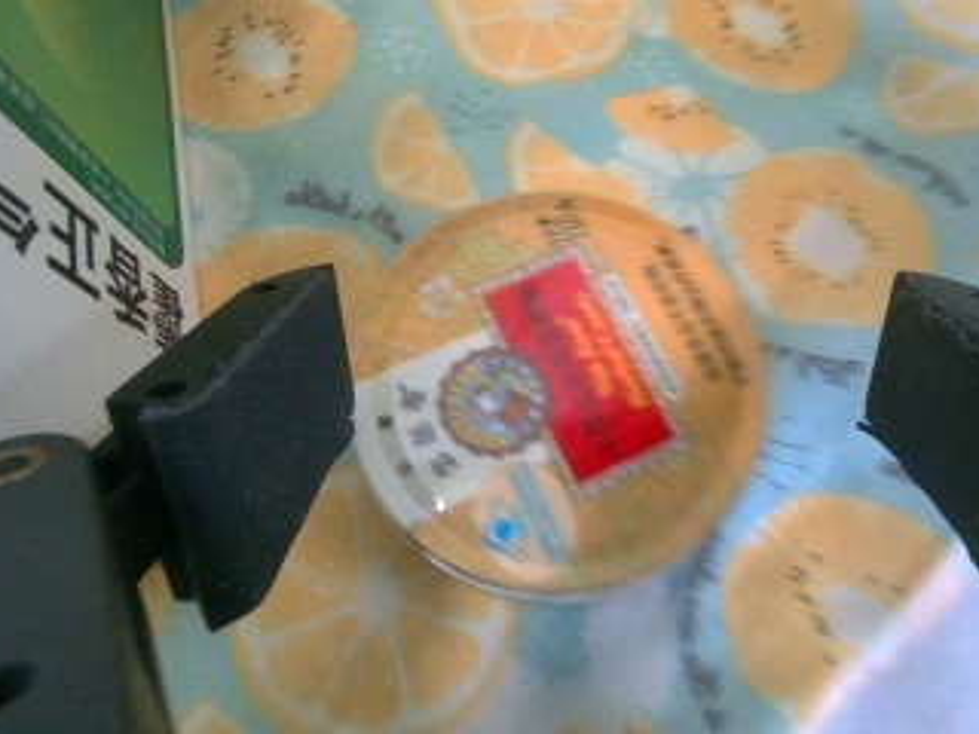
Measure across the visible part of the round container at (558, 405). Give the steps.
Actual span ~ 7.1 cm
Opposite edges: (546, 193), (575, 595)
Apparent span = sqrt((575 - 546)**2 + (595 - 193)**2) = 403 px
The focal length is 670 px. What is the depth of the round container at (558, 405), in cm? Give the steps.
Depth = focal length * actual span / apparent span = 670 * 7.1 / 403 = 11.8 cm
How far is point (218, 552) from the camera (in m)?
0.065
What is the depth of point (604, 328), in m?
0.115
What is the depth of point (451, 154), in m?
0.150
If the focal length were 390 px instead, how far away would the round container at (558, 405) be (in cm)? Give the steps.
Depth = focal length * actual span / apparent span = 390 * 7.1 / 403 = 6.9 cm
